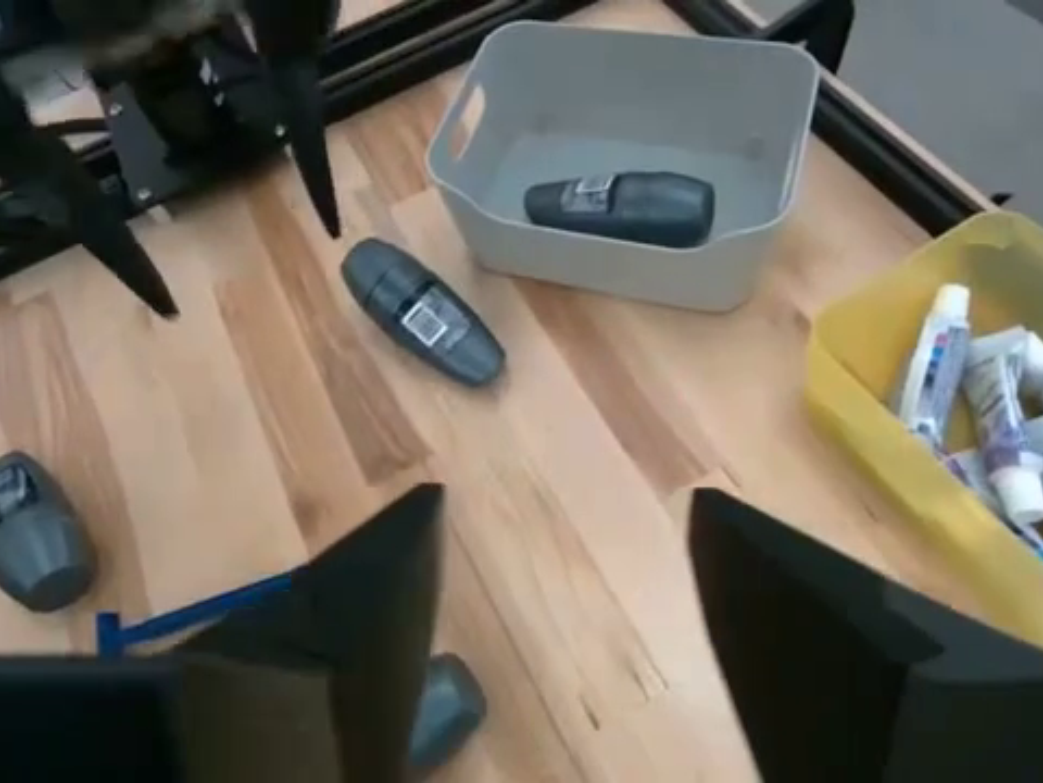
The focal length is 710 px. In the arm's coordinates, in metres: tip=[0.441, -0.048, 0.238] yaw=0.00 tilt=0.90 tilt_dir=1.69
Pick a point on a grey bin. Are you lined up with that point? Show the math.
Grey bin: pixel (759, 131)
Going straight down, the gripper lands at: (604, 712)
Gap right in the image ~ 0.118 m
Gap up in the image ~ 0.315 m
Image right, in the arm's axes = (cos(yaw), sin(yaw)) = (cos(0.00), sin(0.00)) = (1.000, 0.000)
Image up, in the arm's axes = (-sin(yaw), cos(yaw)) = (0.000, 1.000)
Move = gap right * image right + gap up * image up = 0.118 * (1.000, 0.000) + 0.315 * (0.000, 1.000) = (0.118, 0.315) m
Target = tip + move = (0.441, -0.048) + (0.118, 0.315) = (0.559, 0.267) m
Length of the move = sqrt(0.118**2 + 0.315**2) = 0.336 m
Lined up (within 0.02 m)? 0.336 >= 0.02, so no
